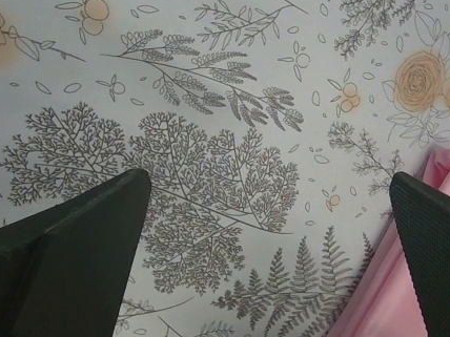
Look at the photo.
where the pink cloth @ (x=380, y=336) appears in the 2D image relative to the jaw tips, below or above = Below.
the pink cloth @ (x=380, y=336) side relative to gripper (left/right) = Right.
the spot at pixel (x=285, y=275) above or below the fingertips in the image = Below.
